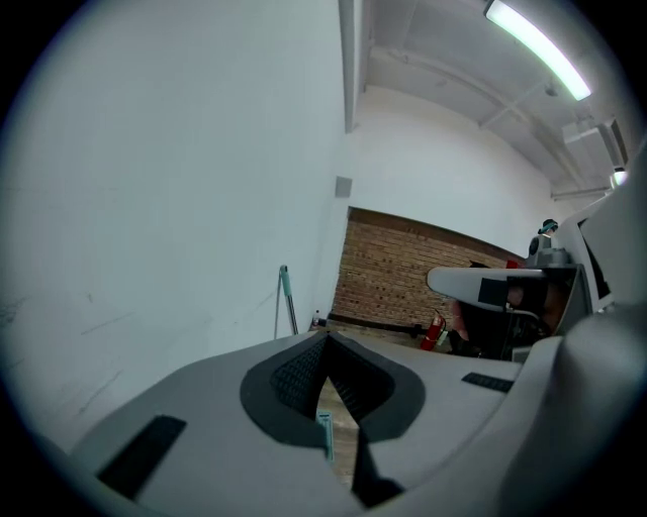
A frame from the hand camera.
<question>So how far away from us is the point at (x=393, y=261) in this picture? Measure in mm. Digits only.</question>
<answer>1708</answer>
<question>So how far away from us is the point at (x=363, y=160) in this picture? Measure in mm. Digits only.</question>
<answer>1411</answer>
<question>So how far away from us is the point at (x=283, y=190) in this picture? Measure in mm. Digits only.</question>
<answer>383</answer>
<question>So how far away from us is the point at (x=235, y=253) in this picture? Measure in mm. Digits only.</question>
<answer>247</answer>
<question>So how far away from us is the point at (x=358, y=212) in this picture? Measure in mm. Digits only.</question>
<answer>1680</answer>
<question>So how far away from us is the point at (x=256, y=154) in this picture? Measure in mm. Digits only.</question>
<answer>233</answer>
